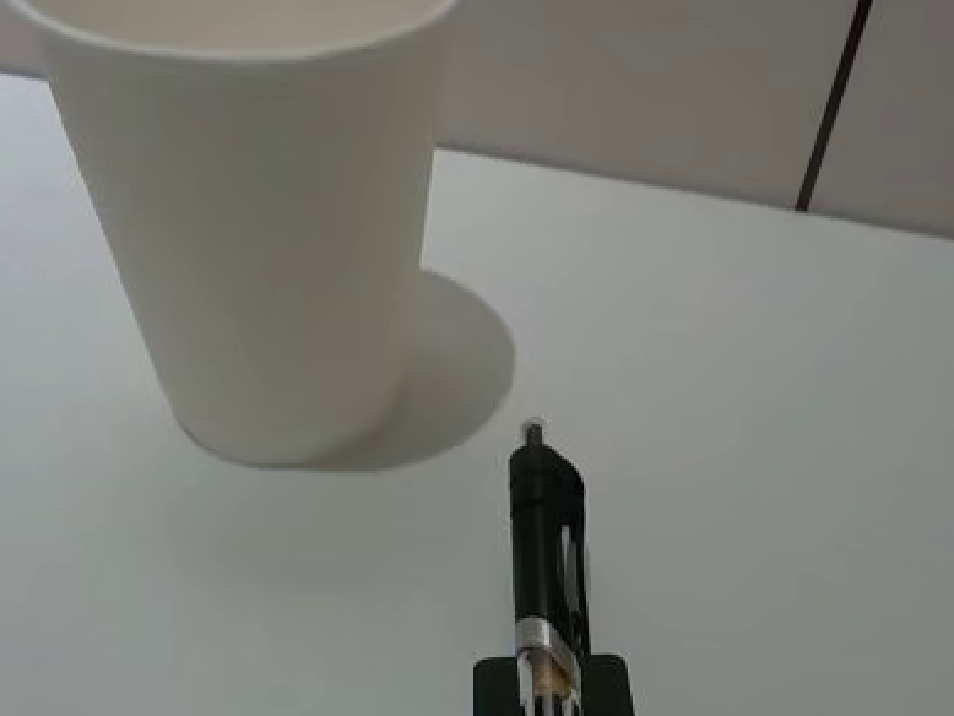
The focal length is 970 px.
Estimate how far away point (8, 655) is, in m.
0.211
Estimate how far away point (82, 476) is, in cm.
24.9
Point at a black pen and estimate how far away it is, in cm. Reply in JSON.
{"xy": [545, 481], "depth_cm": 18.4}
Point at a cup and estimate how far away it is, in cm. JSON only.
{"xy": [263, 327], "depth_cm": 21.4}
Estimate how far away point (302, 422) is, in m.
0.242
